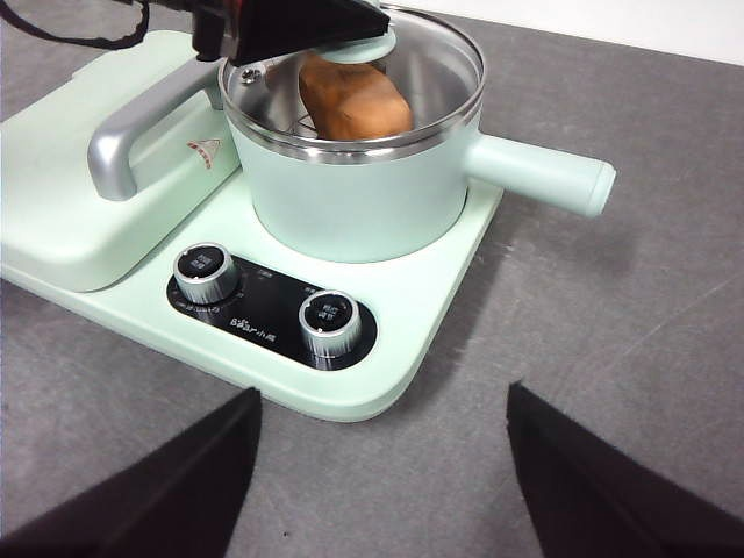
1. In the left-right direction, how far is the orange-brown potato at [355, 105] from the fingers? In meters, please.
left by 0.016 meters
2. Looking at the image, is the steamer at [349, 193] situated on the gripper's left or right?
left
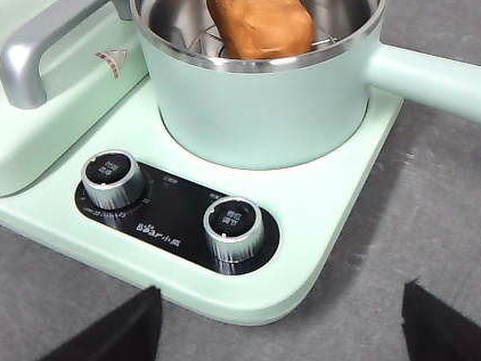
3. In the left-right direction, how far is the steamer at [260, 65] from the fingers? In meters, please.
left by 0.011 meters
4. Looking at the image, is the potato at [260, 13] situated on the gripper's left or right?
left
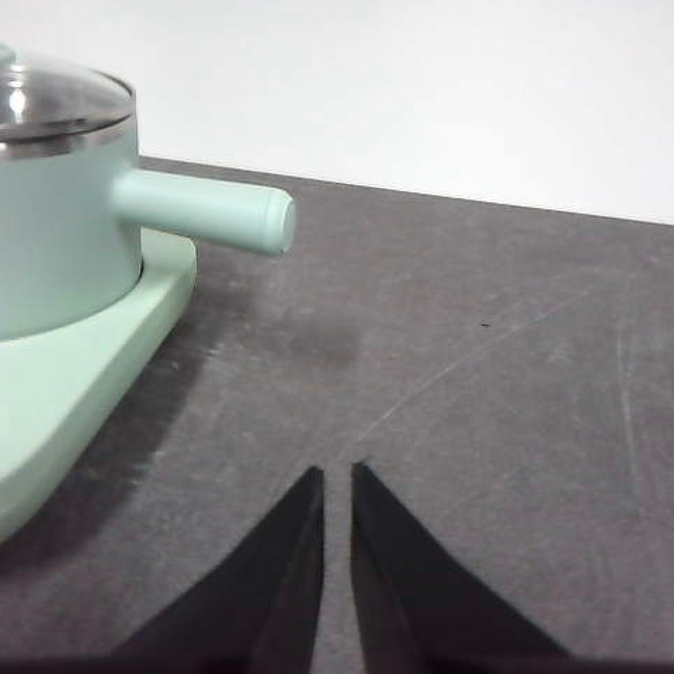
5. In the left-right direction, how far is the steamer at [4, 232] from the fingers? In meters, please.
left by 0.138 meters
